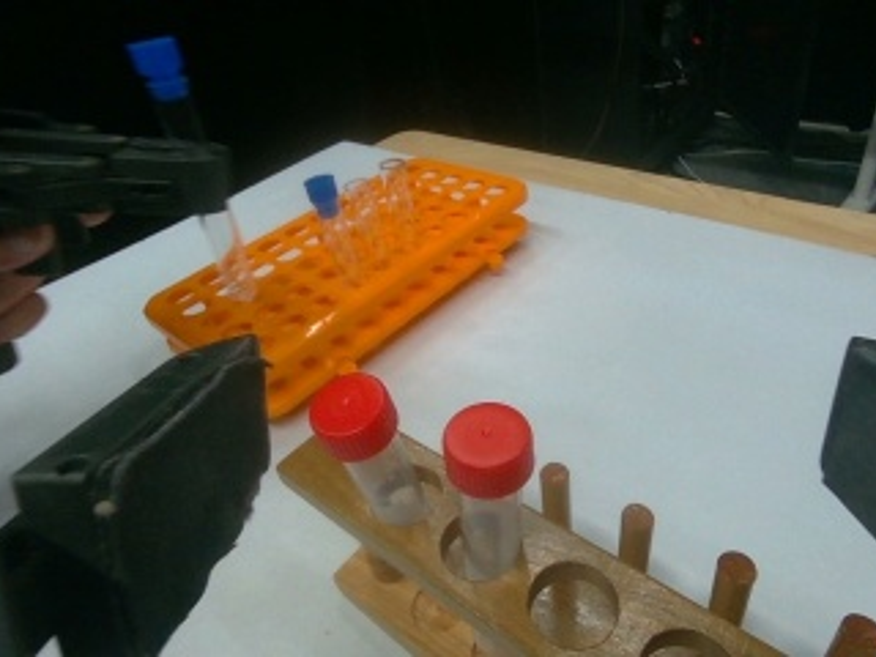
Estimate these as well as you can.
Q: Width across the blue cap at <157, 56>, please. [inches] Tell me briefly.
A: Approximately 0.6 inches.
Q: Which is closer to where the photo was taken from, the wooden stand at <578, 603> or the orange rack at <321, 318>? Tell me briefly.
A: The wooden stand is nearer.
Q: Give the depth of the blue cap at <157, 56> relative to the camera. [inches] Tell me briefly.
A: I'd estimate 8.8 inches.
